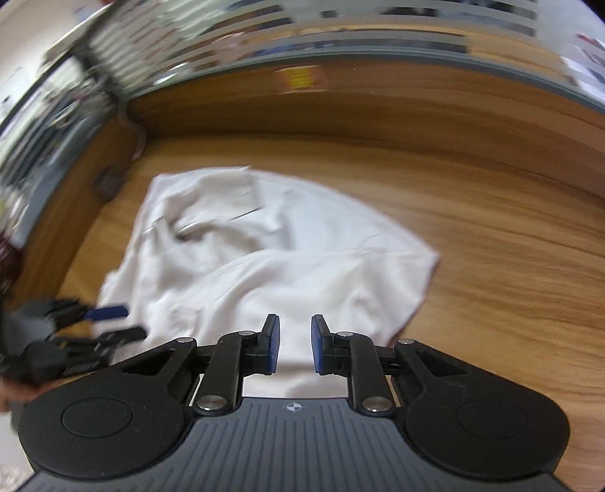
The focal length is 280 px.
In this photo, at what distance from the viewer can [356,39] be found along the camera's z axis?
251mm

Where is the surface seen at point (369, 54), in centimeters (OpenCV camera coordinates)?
(8.5, -21.8, 24.9)

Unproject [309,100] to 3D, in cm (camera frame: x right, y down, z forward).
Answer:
(2.2, -20.5, 34.6)

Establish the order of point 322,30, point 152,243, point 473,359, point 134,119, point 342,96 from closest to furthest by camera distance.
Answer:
point 473,359 < point 322,30 < point 342,96 < point 152,243 < point 134,119

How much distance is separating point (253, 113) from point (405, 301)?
0.360m

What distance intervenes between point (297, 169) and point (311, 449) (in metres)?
0.377

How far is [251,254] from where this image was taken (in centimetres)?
34.1

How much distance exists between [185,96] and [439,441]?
552 mm

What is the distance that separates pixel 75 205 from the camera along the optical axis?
50.6cm

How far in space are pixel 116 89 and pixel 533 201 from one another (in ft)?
2.625

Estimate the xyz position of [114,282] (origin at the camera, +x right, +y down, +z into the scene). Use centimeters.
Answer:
(-29.8, 5.1, 40.3)

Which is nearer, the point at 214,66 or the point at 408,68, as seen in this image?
the point at 408,68

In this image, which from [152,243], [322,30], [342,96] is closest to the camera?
[322,30]

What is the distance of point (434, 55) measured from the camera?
0.218 m

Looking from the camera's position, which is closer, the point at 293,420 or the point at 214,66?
the point at 293,420

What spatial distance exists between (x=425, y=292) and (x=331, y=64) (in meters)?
0.276

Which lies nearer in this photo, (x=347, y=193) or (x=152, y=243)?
(x=347, y=193)

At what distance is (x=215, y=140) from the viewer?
502mm

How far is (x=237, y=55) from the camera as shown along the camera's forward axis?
330 mm

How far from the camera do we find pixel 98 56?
0.379 metres

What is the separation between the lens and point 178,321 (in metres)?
0.336

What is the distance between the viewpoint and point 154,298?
0.370 m

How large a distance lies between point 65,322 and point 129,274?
0.174m
